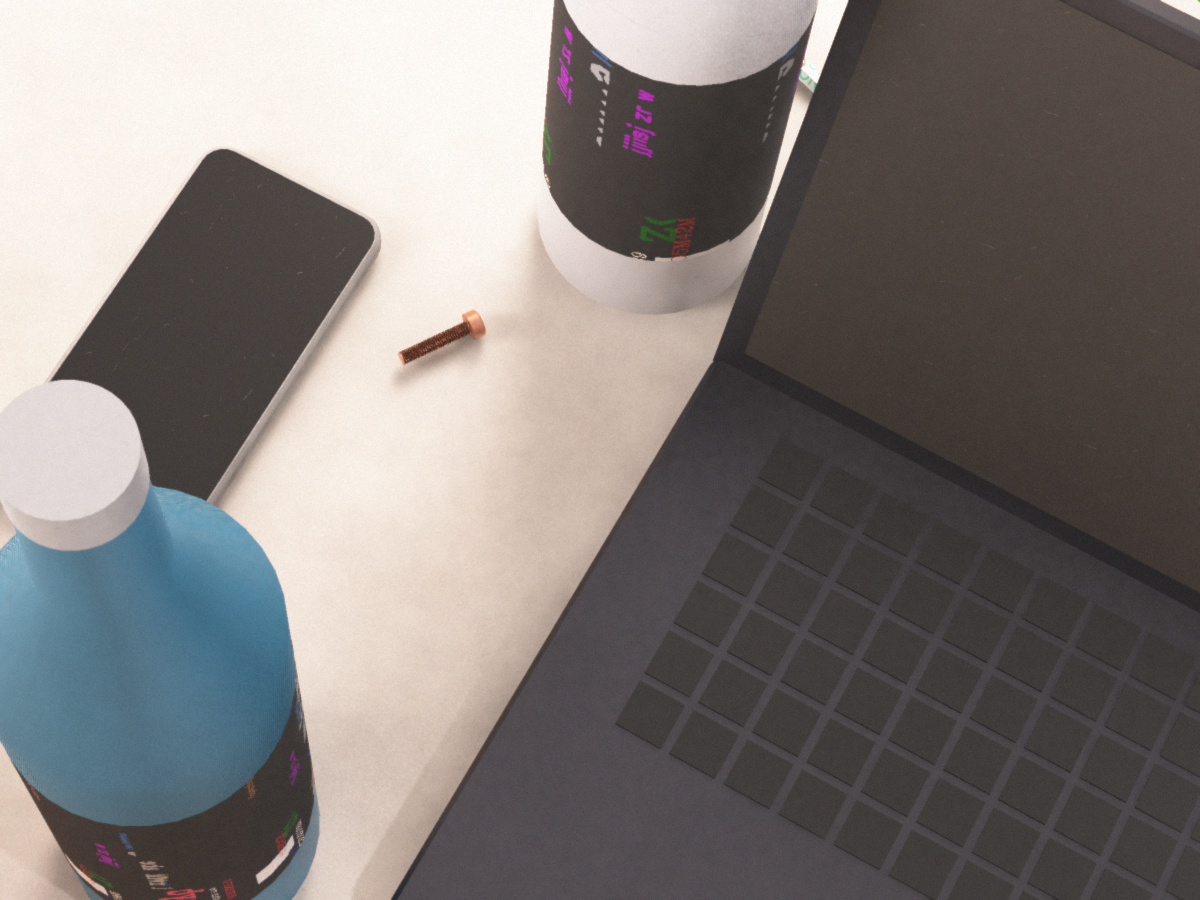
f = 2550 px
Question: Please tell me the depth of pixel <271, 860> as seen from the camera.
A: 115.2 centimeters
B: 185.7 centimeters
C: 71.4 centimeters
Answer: C

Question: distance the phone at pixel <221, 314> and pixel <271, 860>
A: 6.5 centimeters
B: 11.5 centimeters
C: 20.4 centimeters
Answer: C

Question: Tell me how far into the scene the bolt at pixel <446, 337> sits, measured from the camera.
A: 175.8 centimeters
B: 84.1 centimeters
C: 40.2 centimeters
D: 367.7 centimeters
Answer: B

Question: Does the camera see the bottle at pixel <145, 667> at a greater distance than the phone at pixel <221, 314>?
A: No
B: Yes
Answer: A

